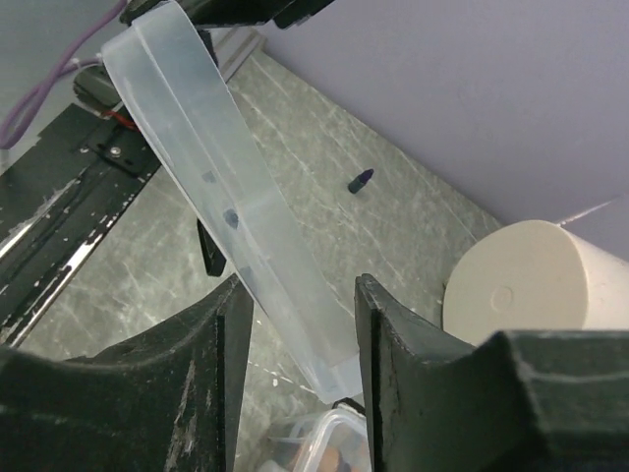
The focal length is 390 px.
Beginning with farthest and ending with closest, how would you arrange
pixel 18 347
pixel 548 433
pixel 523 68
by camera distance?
1. pixel 523 68
2. pixel 18 347
3. pixel 548 433

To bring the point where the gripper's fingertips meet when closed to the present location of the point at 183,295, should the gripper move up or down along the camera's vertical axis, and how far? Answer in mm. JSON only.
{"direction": "down", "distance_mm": 57}

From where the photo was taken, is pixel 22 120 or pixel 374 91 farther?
pixel 374 91

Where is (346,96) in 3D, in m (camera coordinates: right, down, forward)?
(0.048, -0.265, 0.749)

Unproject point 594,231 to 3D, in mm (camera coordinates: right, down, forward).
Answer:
(544, -3, 763)

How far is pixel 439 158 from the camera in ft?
2.63

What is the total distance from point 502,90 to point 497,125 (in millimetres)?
69

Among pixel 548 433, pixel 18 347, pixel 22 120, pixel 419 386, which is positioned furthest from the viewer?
pixel 22 120

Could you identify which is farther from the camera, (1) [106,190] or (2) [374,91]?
(2) [374,91]

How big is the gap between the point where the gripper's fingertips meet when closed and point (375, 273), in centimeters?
47.8

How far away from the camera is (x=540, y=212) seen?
0.84m

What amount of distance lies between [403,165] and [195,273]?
1.546ft

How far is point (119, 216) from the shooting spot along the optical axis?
0.46m

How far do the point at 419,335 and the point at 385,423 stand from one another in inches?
0.93

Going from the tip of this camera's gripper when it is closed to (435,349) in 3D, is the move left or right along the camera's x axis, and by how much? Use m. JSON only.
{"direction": "right", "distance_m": 0.025}

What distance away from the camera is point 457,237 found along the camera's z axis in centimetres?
75.7

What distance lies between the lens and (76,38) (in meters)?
0.52

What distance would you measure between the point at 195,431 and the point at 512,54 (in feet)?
2.30

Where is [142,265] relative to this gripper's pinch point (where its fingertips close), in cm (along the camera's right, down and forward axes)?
(-20.6, 2.1, 29.7)

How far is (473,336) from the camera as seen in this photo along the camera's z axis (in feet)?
1.82

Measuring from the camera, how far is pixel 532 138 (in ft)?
2.32

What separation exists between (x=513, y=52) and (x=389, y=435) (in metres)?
0.68

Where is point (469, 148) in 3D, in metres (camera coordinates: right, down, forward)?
(0.292, -0.167, 0.764)

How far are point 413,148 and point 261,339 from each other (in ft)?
1.69

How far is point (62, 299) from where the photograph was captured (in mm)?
395

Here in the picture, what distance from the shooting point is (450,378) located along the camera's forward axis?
0.05 metres
